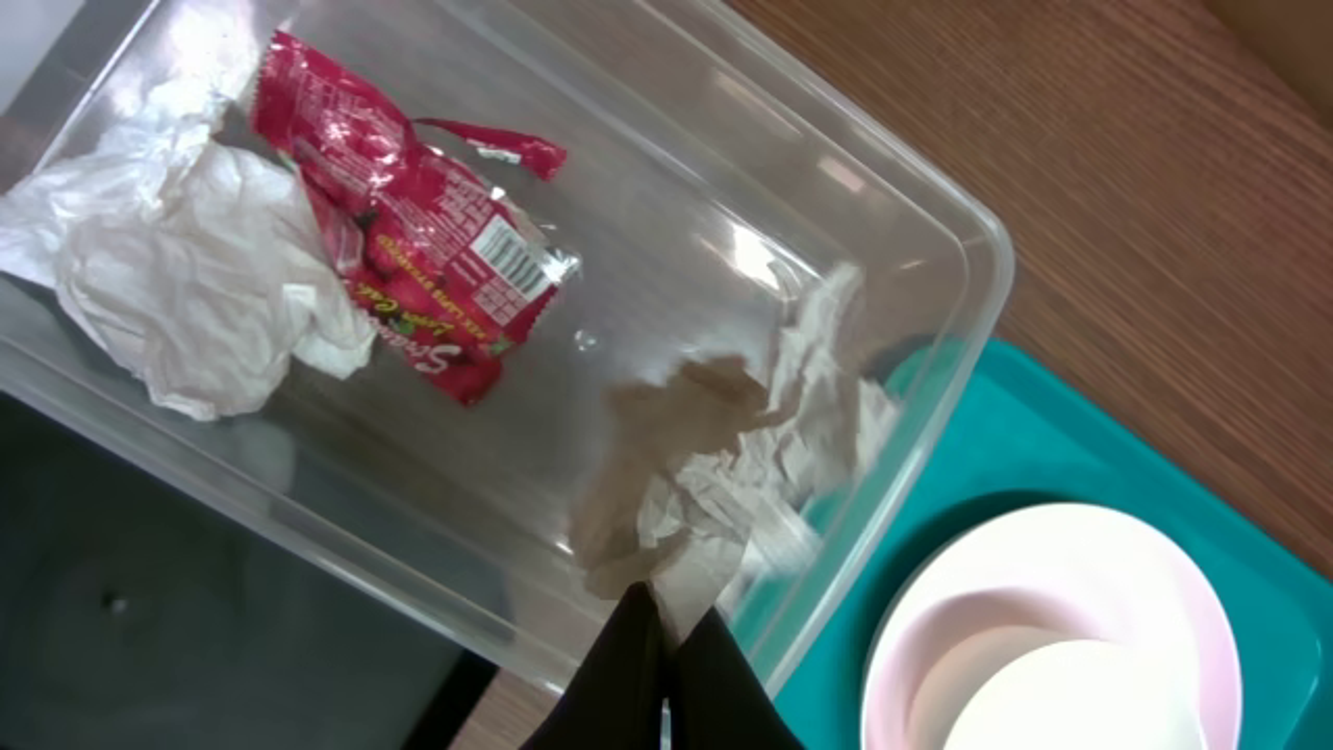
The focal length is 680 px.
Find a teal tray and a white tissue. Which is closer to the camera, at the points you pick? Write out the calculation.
Teal tray: pixel (1034, 448), depth ≈ 31.6 cm
White tissue: pixel (159, 228), depth ≈ 22.1 cm
Comparison: 22.1 < 31.6
Closer: white tissue
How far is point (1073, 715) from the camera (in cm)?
27.4
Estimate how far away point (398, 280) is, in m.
0.254
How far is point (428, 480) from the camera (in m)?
0.275
